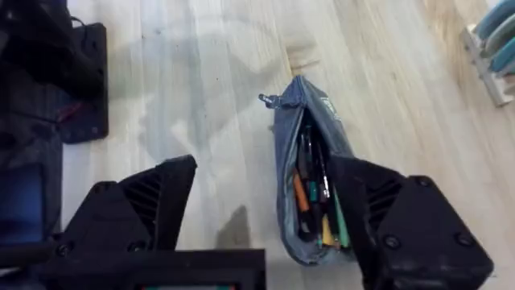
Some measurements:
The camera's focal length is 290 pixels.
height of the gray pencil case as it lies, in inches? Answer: about 3.8 inches
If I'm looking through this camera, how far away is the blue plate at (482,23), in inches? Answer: about 15.4 inches
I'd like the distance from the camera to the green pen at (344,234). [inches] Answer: about 13.5 inches
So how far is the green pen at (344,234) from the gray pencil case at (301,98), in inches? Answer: about 6.5 inches
